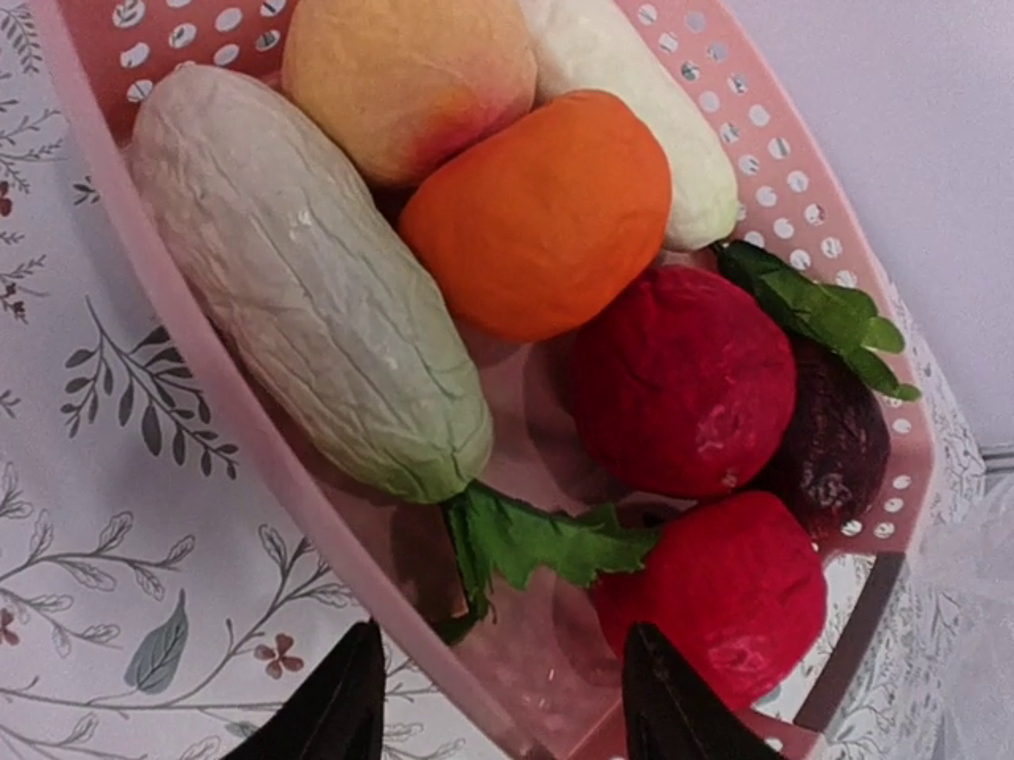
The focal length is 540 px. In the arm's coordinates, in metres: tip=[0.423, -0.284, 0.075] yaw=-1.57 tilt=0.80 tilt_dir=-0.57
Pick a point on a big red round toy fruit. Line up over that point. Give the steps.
Big red round toy fruit: pixel (682, 371)
Going straight down, the gripper lands at: (392, 585)
Offset right in the image ≈ 0.055 m
Offset up in the image ≈ 0.060 m
Image right, in the arm's axes = (cos(yaw), sin(yaw)) = (cos(-1.57), sin(-1.57)) = (0.001, -1.000)
Image up, in the arm's axes = (-sin(yaw), cos(yaw)) = (1.000, 0.001)
Move = offset right × image right + offset up × image up = 0.055 × (0.001, -1.000) + 0.060 × (1.000, 0.001) = (0.060, -0.055) m
Target = tip + move = (0.423, -0.284) + (0.060, -0.055) = (0.483, -0.339) m
Distance to move = √(0.060² + (-0.055)²) = 0.081 m
Lined up before moving (within 0.02 m)? 0.081 ≥ 0.02, so no
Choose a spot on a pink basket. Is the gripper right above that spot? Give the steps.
Pink basket: pixel (533, 676)
Going straight down, the gripper lands at: (392, 585)
Offset right in the image ≈ 0.049 m
Offset up in the image ≈ -0.038 m
Image right, in the arm's axes = (cos(yaw), sin(yaw)) = (cos(-1.57), sin(-1.57)) = (0.001, -1.000)
Image up, in the arm's axes = (-sin(yaw), cos(yaw)) = (1.000, 0.001)
Move = offset right × image right + offset up × image up = 0.049 × (0.001, -1.000) + (-0.038) × (1.000, 0.001) = (-0.038, -0.049) m
Target = tip + move = (0.423, -0.284) + (-0.038, -0.049) = (0.385, -0.333) m
Distance to move = √((-0.038)² + (-0.049)²) = 0.062 m
Lined up (within 0.02 m)? 0.062 ≥ 0.02, so no
